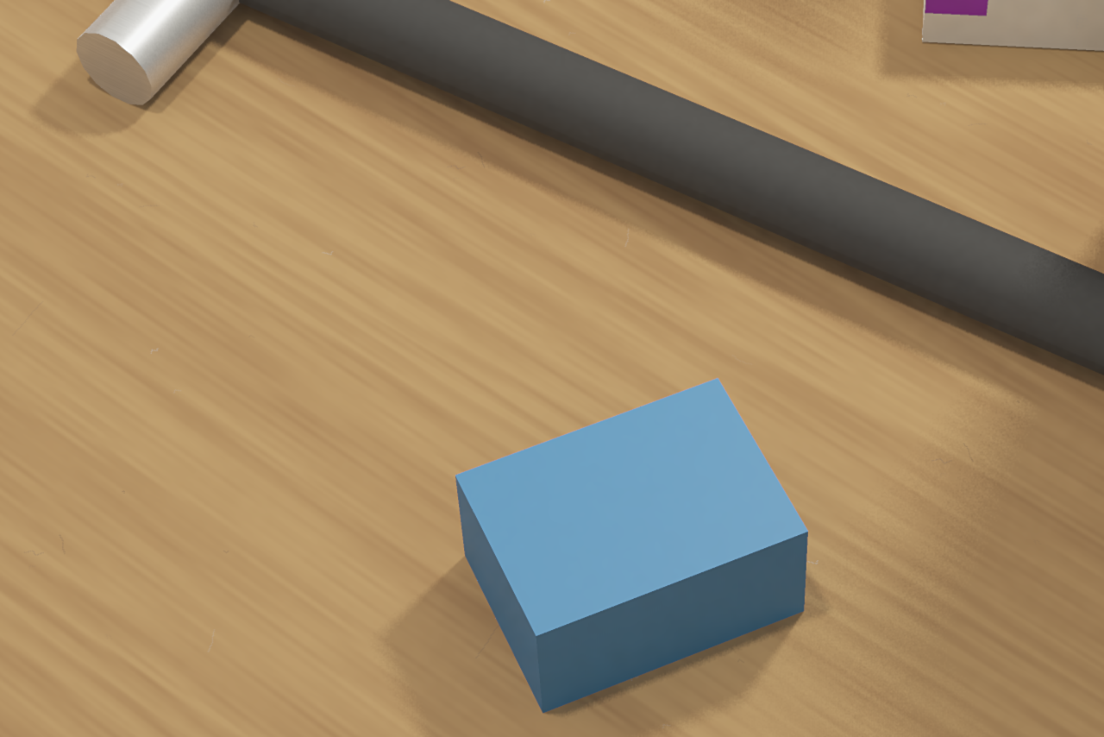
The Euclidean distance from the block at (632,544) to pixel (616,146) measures 14.7cm.
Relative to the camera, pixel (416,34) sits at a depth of 81.1cm.
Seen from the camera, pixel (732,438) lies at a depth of 70.5cm.
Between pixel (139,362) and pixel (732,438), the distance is 17.1cm.
